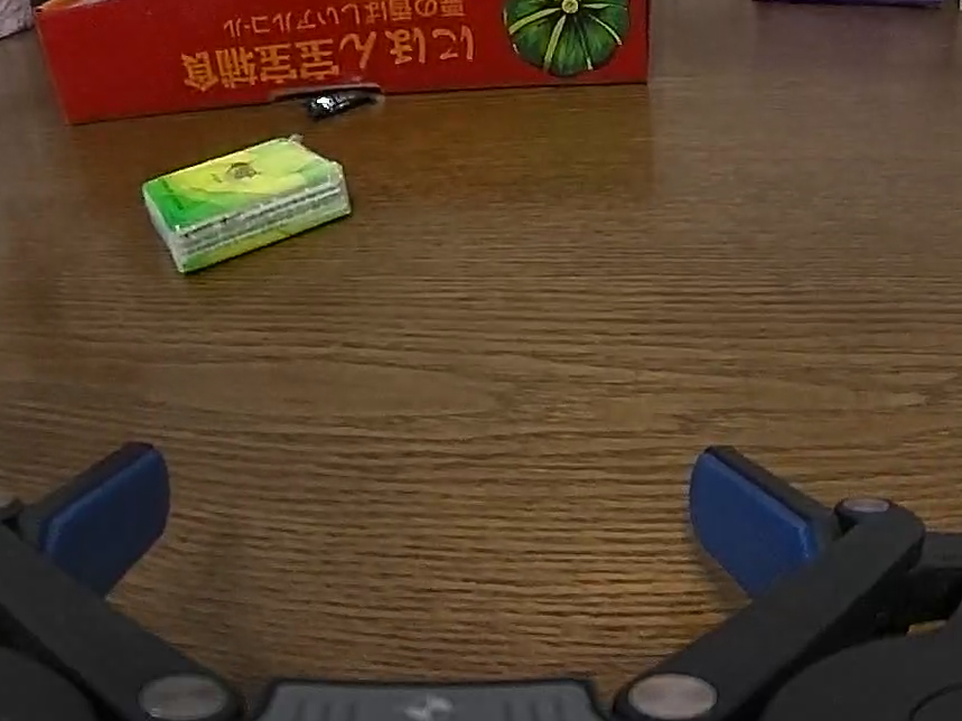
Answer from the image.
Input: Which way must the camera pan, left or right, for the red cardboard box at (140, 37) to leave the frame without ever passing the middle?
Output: right
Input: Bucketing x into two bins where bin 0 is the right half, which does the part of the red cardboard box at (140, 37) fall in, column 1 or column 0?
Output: column 1
